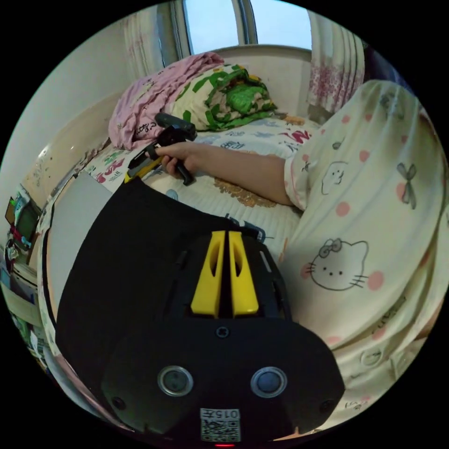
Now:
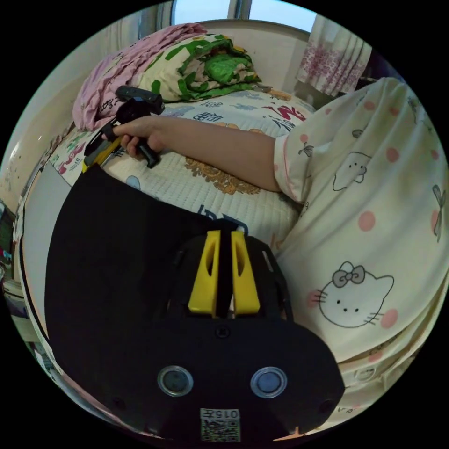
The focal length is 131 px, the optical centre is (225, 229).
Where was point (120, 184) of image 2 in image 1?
[158, 193]
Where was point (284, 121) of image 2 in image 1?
[297, 145]
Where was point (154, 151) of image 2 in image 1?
[189, 172]
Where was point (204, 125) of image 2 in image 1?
[229, 151]
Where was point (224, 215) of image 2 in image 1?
[245, 222]
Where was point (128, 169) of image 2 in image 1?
[167, 184]
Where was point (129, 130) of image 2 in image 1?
[169, 152]
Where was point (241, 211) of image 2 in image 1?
[259, 220]
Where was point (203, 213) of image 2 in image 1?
[228, 219]
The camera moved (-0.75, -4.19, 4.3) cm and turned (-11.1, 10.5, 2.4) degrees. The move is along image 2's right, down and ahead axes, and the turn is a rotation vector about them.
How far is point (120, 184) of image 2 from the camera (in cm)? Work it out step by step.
In image 1: (158, 193)
Lens distortion: too large to triangulate
Estimated depth ≈ 19.8 cm
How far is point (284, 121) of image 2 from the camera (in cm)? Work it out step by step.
In image 1: (297, 145)
Lens distortion: too large to triangulate
Estimated depth ≈ 32.7 cm
